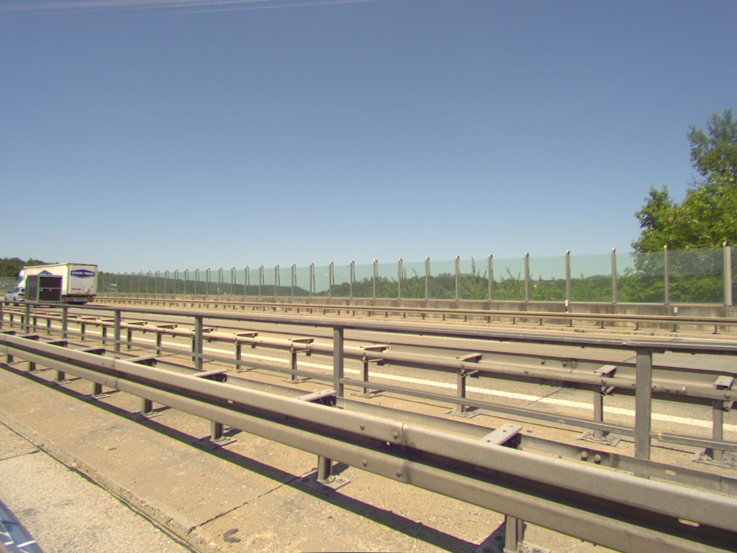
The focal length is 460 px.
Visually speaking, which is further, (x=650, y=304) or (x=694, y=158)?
(x=694, y=158)

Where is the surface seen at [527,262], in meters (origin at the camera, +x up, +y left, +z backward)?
(0.71, -8.12, -23.89)

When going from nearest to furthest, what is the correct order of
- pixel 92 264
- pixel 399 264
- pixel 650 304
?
1. pixel 650 304
2. pixel 399 264
3. pixel 92 264

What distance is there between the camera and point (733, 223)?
20919mm

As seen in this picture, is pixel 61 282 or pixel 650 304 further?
pixel 61 282

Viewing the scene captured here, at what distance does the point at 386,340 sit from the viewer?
14.4m

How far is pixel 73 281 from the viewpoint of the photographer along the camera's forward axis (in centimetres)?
3513

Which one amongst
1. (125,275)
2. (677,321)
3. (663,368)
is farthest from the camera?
(125,275)

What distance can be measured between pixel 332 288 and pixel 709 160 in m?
29.8

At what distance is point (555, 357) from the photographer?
11.0m

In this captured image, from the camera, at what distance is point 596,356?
437 inches

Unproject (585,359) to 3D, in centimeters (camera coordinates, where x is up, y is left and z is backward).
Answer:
(-181, -485, -1049)

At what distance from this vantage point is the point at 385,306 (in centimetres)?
2936

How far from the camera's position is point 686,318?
61.3ft

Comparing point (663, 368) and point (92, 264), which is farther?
point (92, 264)

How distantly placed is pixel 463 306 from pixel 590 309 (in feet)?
21.2

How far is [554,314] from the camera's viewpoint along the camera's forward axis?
21792 mm

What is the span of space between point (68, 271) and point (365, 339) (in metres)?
38.4

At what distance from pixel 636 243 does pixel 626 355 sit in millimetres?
20520

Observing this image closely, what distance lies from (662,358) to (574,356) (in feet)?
6.44

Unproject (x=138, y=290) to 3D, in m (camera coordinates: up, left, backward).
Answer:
(-1.48, 26.12, -51.37)

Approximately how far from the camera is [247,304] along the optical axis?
38.4 m

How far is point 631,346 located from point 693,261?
836 centimetres
